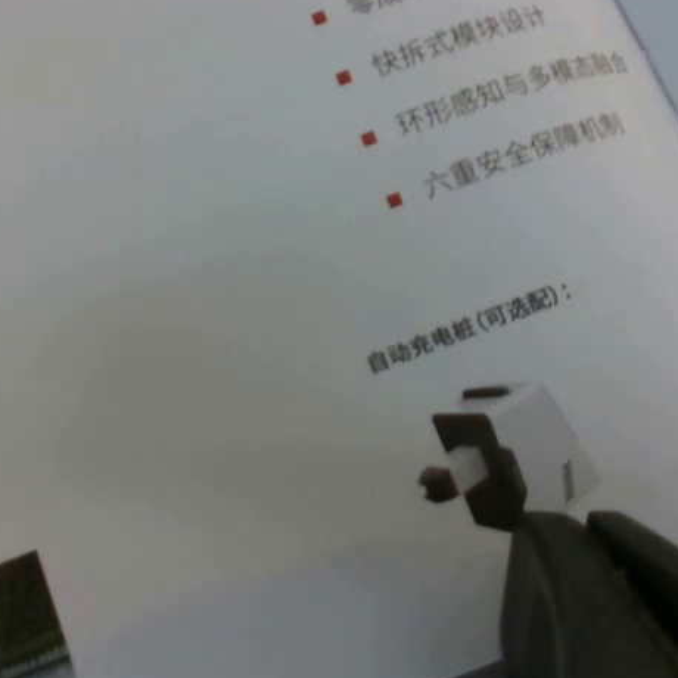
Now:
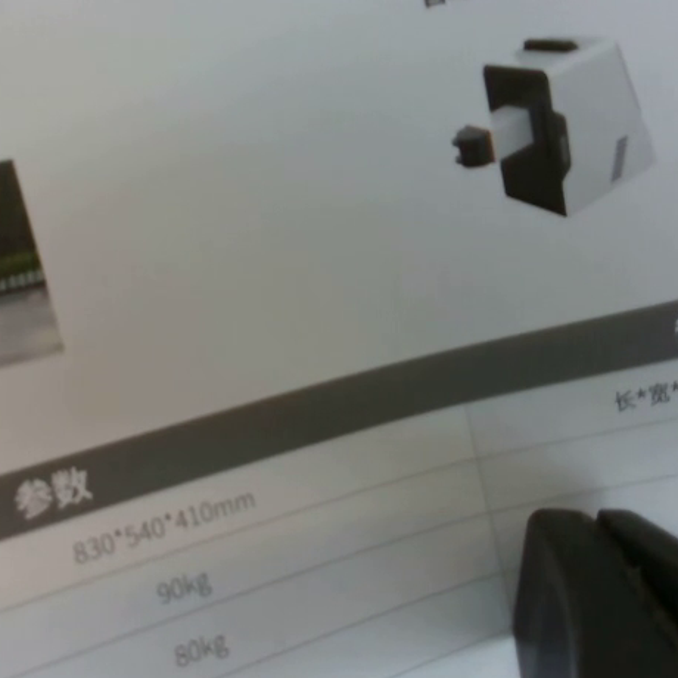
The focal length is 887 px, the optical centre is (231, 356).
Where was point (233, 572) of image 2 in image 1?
out of view
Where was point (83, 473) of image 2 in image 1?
out of view
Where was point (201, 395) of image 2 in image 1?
out of view
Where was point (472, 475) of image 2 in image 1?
out of view
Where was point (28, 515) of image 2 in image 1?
out of view
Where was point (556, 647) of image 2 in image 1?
on the gripper
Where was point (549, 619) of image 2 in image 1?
on the gripper
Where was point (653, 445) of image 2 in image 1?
out of view
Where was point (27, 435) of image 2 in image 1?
out of view
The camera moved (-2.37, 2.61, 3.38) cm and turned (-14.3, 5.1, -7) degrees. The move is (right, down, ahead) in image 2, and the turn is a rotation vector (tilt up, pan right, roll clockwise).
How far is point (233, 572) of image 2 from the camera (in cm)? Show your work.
Same point in image 1: out of view, so can't triangulate
Depth ≈ 10.7 cm
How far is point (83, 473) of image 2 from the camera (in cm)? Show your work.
Same point in image 1: out of view, so can't triangulate
Depth ≈ 10.3 cm
